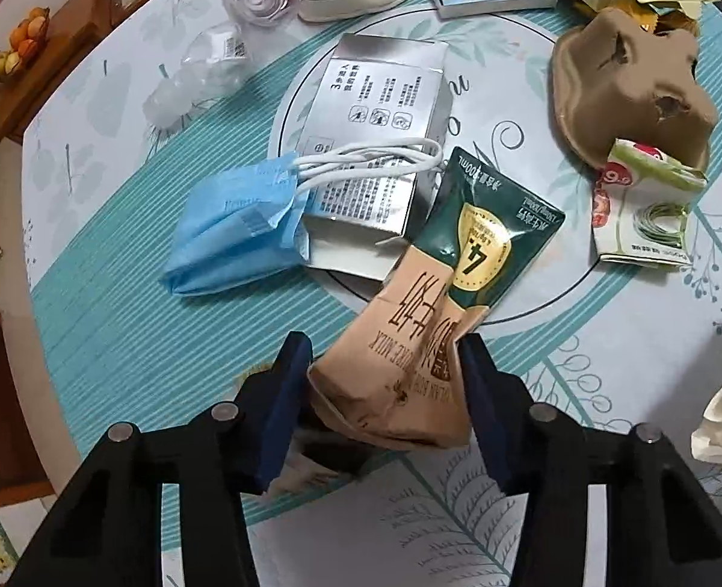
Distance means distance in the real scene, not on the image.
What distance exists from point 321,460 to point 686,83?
24.6 centimetres

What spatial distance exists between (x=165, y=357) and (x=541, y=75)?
11.12 inches

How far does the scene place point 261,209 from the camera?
0.15m

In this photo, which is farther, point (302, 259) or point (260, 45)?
point (260, 45)

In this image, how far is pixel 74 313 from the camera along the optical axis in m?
0.22

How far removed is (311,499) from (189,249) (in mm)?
142

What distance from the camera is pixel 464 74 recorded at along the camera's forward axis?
18.3cm

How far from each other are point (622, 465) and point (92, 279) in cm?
30.1

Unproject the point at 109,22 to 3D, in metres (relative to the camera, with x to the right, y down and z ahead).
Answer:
(-0.859, -0.828, 0.754)

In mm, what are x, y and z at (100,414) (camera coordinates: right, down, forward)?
(-187, 93, 209)

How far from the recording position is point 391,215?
0.508ft

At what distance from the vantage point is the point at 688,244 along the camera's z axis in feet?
0.49

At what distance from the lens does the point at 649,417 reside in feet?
0.48

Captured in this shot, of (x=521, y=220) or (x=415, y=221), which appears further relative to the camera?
(x=415, y=221)

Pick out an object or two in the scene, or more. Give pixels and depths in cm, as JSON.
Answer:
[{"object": "brown pulp tray", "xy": [631, 86], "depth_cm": 11.8}, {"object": "tan milk carton", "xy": [396, 345], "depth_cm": 11.4}, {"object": "green-white wrapper", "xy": [643, 219], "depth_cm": 15.2}, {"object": "green pouch", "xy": [487, 237], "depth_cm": 13.4}, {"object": "silver box", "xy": [378, 129], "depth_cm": 16.2}, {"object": "round table", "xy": [95, 165], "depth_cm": 23.3}]

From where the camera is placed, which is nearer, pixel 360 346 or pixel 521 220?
pixel 360 346

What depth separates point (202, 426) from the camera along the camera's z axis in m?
0.07

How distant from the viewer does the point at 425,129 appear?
0.16 m
